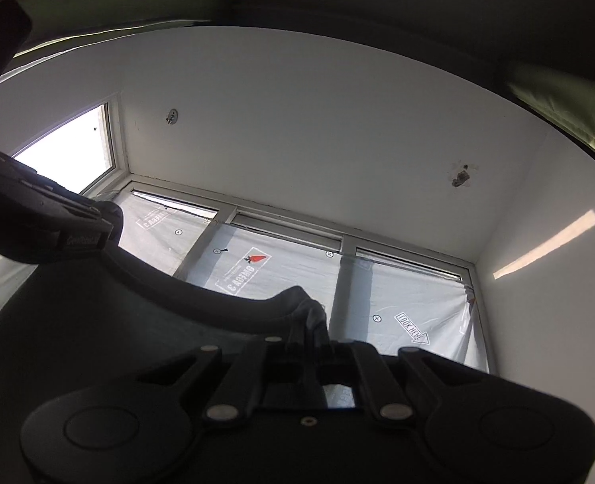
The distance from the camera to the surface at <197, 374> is 7.1 cm.
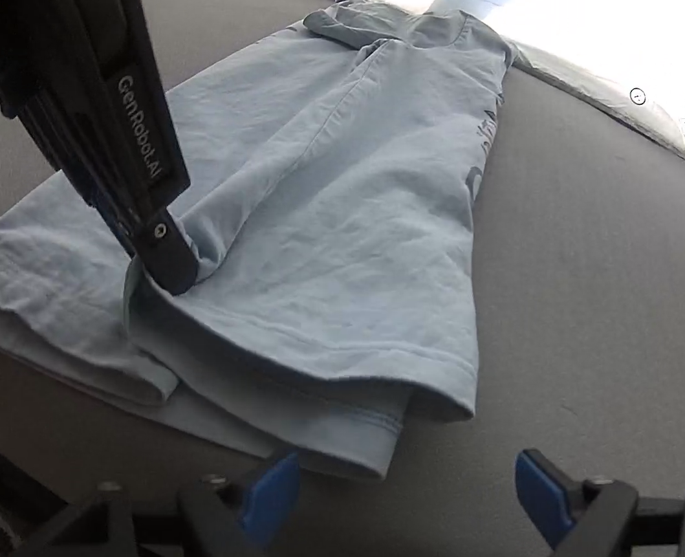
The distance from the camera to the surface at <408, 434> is 20.0 cm.
